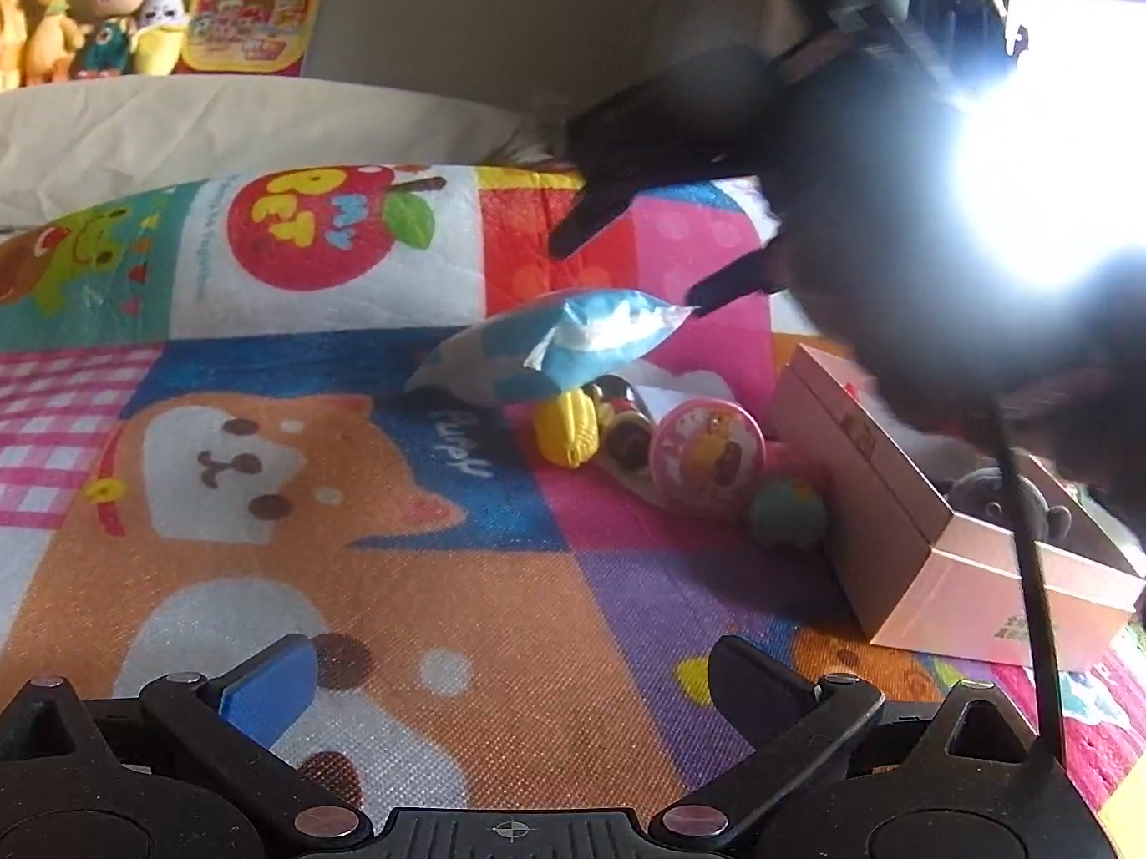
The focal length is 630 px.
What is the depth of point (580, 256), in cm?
37.9
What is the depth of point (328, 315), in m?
0.362
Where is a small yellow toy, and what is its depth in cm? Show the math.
Pixel: (565, 422)
Edges: (559, 395), (577, 468)
Size in pixels = √((577 - 559)² + (468 - 395)²) = 75 px
Real size ≈ 3.5 cm
Depth = focal length × real size / size in pixels = 630 × 3.5 / 75 = 29.4 cm
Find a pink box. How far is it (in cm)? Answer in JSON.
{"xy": [927, 577], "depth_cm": 20.7}
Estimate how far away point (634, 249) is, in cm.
38.4
